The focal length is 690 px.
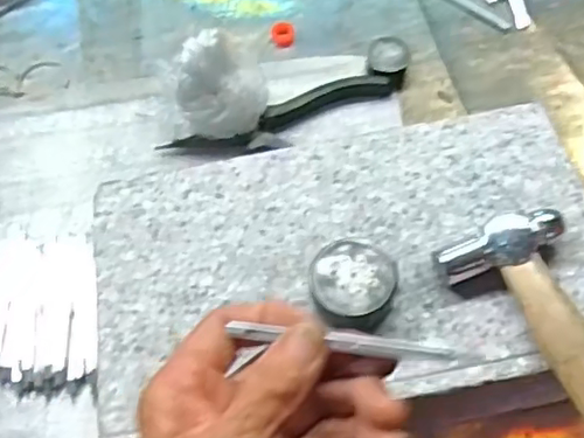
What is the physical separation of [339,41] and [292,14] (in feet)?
0.144

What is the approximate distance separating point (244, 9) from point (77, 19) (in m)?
0.129

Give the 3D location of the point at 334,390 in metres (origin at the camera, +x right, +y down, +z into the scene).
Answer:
(0.015, 0.060, 0.240)

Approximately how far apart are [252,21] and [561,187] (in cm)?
27.5

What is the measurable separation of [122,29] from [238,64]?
0.427 ft

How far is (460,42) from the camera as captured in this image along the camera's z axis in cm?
49.3

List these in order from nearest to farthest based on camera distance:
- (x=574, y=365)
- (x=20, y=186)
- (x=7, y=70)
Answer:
1. (x=574, y=365)
2. (x=20, y=186)
3. (x=7, y=70)

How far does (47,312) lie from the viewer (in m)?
0.400

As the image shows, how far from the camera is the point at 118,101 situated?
485 millimetres

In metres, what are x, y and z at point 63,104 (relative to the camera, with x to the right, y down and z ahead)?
(-0.163, -0.082, 0.490)

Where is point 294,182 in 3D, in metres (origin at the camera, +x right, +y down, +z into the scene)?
(0.001, -0.019, 0.353)

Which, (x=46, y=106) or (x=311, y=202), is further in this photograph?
(x=46, y=106)

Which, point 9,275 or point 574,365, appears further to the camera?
point 9,275

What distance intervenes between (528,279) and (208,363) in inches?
5.89

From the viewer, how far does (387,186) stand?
347 millimetres

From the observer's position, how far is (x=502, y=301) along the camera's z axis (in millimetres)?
314

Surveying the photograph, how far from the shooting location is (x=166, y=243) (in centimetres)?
34.0

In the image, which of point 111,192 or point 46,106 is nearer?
point 111,192

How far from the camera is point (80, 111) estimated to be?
481 millimetres

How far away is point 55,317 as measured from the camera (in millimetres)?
398

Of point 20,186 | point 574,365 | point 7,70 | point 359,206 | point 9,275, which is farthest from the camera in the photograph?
point 7,70

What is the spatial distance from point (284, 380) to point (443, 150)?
180mm

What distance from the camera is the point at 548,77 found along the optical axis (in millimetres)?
471
